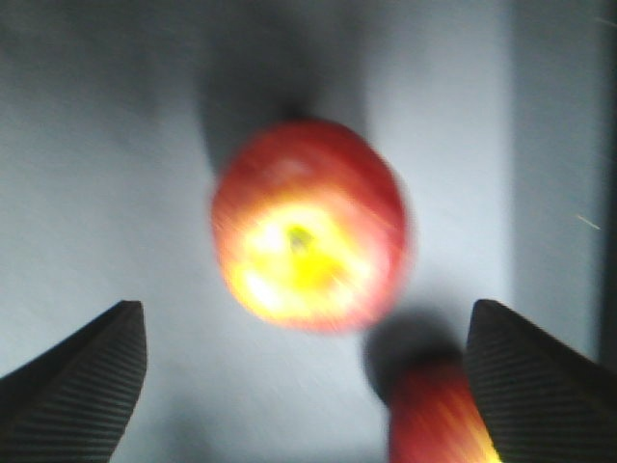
[INFO] the brighter red apple located at <309, 224> depth estimate: 14 cm.
[INFO] Up or down in image to aim the gripper at the brighter red apple located at <309, 224>: Up.
